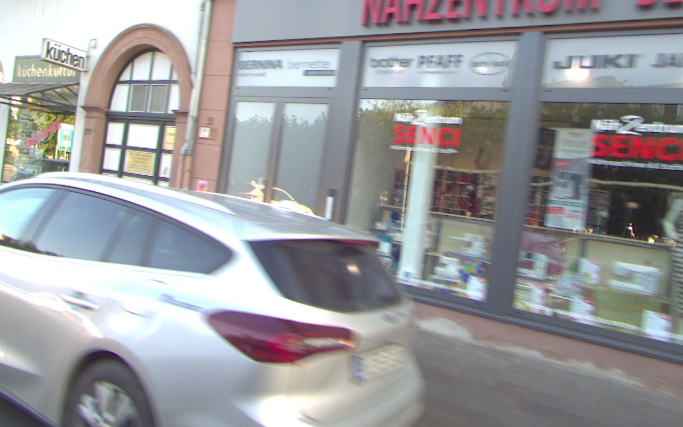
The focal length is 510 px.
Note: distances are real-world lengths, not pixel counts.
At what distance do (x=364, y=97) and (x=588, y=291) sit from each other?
383cm

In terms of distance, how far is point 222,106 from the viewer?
8.21 m

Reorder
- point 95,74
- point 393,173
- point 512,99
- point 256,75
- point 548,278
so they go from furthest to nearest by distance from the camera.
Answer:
point 95,74 → point 393,173 → point 256,75 → point 548,278 → point 512,99

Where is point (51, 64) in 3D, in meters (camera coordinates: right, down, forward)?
(-5.50, -2.72, 9.61)

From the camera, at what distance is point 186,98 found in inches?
340

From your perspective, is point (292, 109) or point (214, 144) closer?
point (292, 109)

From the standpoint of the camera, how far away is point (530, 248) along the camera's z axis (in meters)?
6.88

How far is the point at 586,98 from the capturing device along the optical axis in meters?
5.43

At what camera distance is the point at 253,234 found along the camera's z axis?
2428mm

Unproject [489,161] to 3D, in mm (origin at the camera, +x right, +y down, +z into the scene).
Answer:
(2754, -932, 9320)

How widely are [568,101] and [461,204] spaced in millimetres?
3892

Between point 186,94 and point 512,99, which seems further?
point 186,94

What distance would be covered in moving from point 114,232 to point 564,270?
18.8 ft

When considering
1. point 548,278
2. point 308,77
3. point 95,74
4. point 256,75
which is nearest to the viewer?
point 548,278

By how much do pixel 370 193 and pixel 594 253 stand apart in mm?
3323

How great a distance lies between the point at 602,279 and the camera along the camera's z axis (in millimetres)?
6420

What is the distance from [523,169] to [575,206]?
985mm

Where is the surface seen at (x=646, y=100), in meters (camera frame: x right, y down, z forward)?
(3.16, -1.13, 5.17)

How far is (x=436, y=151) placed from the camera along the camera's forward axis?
20.8 feet

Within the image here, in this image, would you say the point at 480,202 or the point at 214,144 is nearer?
the point at 214,144

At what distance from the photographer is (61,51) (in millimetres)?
9732

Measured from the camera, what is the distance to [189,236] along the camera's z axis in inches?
98.5

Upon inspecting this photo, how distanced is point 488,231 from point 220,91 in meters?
4.73
